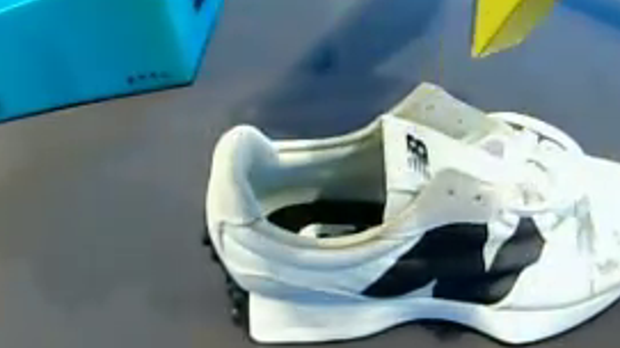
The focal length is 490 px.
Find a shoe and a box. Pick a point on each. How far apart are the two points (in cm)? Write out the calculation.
Shoe: at (449, 211), depth ≈ 22.0 cm
Box: at (101, 12), depth ≈ 39.4 cm
Offset across the image ≈ 33.8 cm
Depth offset = 39.4 − 22.0 = 17.4 cm
Total distance = √(offset across the image² + depth offset²) = √(33.8² + 17.4²) = 38.0 cm
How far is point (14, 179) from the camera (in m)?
0.41
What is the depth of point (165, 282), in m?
0.32
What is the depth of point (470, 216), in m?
0.22
